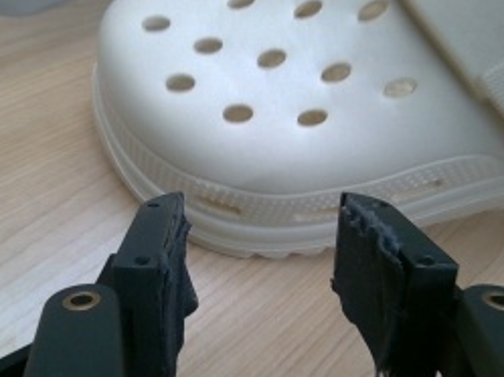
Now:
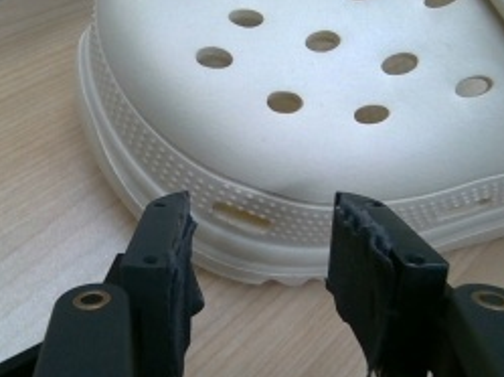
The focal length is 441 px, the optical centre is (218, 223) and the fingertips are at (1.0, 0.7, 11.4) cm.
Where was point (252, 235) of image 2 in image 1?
[229, 220]
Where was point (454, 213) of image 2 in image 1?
[408, 195]
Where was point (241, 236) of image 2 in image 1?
[221, 220]
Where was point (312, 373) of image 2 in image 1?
[293, 330]
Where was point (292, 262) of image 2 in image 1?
[272, 240]
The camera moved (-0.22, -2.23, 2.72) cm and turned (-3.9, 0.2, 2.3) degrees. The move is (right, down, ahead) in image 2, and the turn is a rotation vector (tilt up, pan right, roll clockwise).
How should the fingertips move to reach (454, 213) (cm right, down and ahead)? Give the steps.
Match in image 1: (408, 195)
Lens distortion: small
Without the rotation = (408, 195) rotated by (3.9, -0.2, -2.3) degrees = (406, 157)
Shift in y = 157 − 213 = -56 px
Pixels from centre = 157 − 223 = -66 px
Depth = (focal length × move down − pixels from centre × move ahead) / shift = (441 × (-2.23) − (-66) × 2.72) / (-56) = (-983.43 − (-179.52)) / (-56) = -803.91 / (-56) = 14.4 cm
Right of the camera = (x − centre x) × depth / focal length = (454 − 218) × 14.4 / 441 = 7.7 cm
Down from the camera = (y − centre y) × depth / focal length = (213 − 223) × 14.4 / 441 = -0.3 cm
From the fingertips = (right, down, depth) − fingertips = (7.7, -0.3, 14.4) − (1.0, 0.7, 11.4) = (6.7, -1.0, 3.0) cm
If I closed now, would that point be between the fingertips? no
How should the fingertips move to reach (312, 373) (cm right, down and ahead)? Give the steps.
Match in image 1: (293, 330)
Lens distortion: small
Without the rotation = (293, 330) rotated by (3.9, -0.2, -2.3) degrees = (294, 296)
Shift in y = 296 − 373 = -77 px
Pixels from centre = 296 − 223 = 73 px
Depth = (focal length × move down − pixels from centre × move ahead) / shift = (441 × (-2.23) − 73 × 2.72) / (-77) = (-983.43 − 198.56) / (-77) = -1181.99 / (-77) = 15.4 cm
Right of the camera = (x − centre x) × depth / focal length = (312 − 218) × 15.4 / 441 = 3.3 cm
Down from the camera = (y − centre y) × depth / focal length = (373 − 223) × 15.4 / 441 = 5.2 cm
From the fingertips = (right, down, depth) − fingertips = (3.3, 5.2, 15.4) − (1.0, 0.7, 11.4) = (2.3, 4.5, 4.0) cm
If I closed now, would that point be between the fingertips? no
